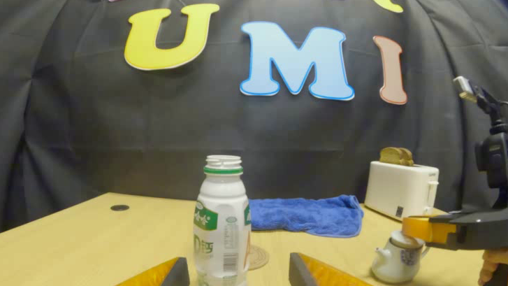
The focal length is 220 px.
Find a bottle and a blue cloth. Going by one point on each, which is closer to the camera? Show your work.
Bottle: at (221, 204), depth ~ 21.4 cm
Blue cloth: at (330, 216), depth ~ 51.2 cm
Depths: 21.4 < 51.2
Closer: bottle
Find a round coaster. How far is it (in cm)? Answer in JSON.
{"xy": [258, 256], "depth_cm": 36.1}
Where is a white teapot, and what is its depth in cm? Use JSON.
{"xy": [397, 258], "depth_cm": 22.1}
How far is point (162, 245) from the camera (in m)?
0.399
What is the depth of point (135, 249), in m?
0.365
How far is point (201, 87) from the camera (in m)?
0.661
